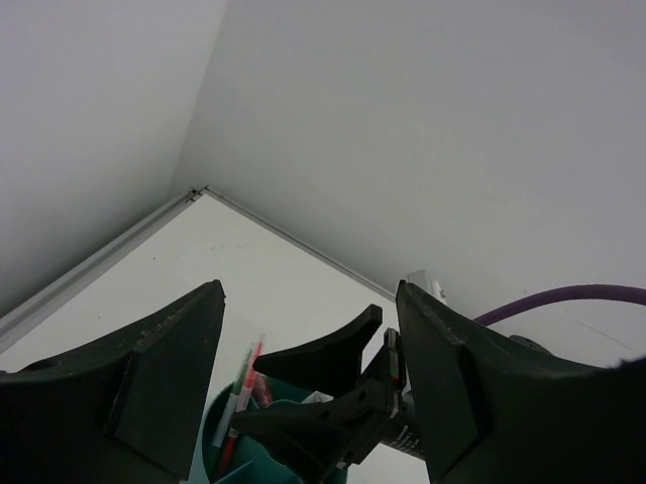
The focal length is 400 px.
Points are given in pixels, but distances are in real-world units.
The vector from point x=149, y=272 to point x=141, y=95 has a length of 259 mm.
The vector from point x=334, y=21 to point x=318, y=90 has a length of 112 mm.
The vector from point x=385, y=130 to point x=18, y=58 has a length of 524 mm.
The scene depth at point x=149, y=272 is 561 mm.
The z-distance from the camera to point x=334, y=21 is 644 mm.
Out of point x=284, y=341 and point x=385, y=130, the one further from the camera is point x=385, y=130.
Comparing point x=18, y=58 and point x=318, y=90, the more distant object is point x=318, y=90.
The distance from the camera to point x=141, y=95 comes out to 572 mm.
